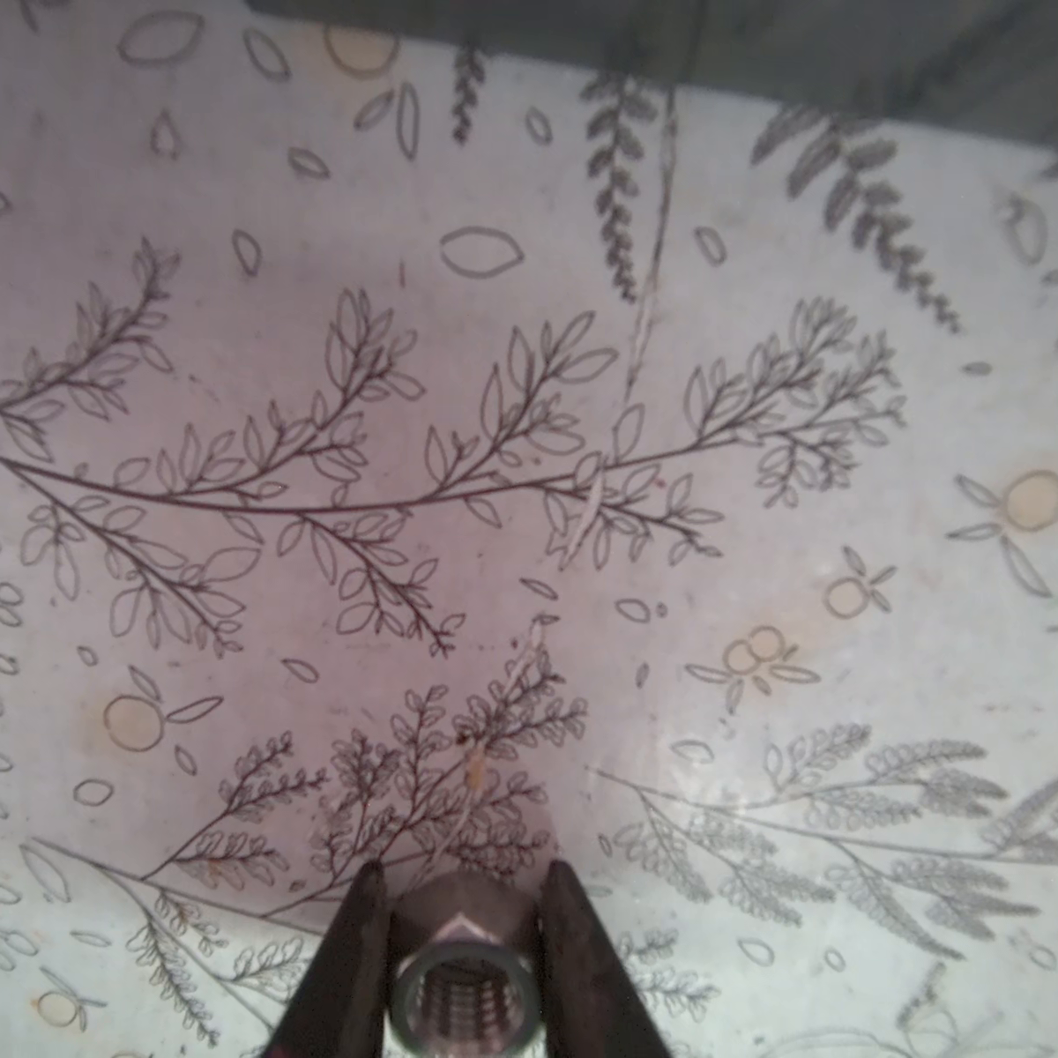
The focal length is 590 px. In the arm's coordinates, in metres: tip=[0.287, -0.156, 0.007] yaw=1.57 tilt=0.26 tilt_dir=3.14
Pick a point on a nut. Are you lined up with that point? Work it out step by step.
Nut: pixel (465, 927)
Spot straight below the gripper: (462, 898)
Offset right in the picture ≈ 0.000 m
Offset up in the picture ≈ 0.001 m
Picture right, in the arm's axes = (cos(yaw), sin(yaw)) = (cos(1.57), sin(1.57)) = (0.001, 1.000)
Picture up, in the arm's axes = (-sin(yaw), cos(yaw)) = (-1.000, 0.001)
Move = offset right * picture right + offset up * picture up = 0.000 * (0.001, 1.000) + 0.001 * (-1.000, 0.001) = (-0.001, 0.000) m
New position = tip + move = (0.287, -0.156) + (-0.001, 0.000) = (0.286, -0.156) m
Distance to move = sqrt((-0.001)^2 + 0.000^2) = 0.001 m
Lined up (within 0.02 m)? 0.001 < 0.02, so yes
